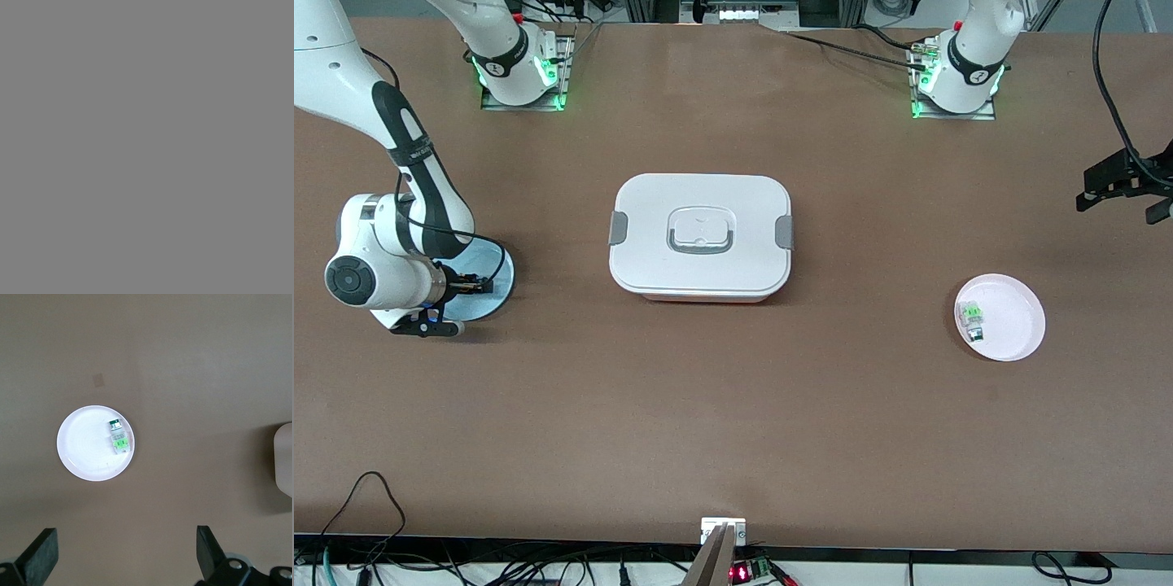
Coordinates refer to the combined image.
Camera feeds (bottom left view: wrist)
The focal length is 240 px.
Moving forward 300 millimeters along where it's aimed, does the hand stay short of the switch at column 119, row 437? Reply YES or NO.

YES

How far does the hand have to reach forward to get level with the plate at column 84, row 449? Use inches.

16.4 inches

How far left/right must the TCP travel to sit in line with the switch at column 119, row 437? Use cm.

left 4.9 centimeters

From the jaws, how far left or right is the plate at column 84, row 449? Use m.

left 0.137 meters

